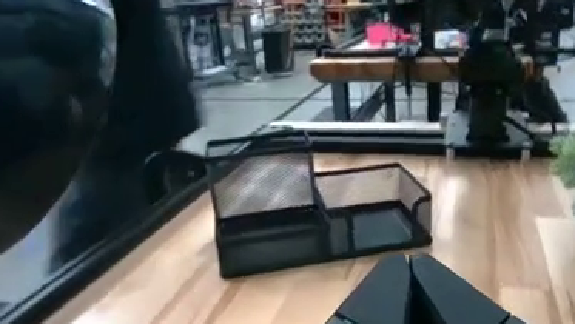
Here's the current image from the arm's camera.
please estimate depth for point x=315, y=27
Around 4497 millimetres

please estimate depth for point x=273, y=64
Around 4710 millimetres

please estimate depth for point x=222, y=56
Around 4782 millimetres

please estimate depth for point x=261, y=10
Around 4598 millimetres

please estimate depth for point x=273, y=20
Around 4589 millimetres

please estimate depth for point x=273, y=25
Around 4601 millimetres

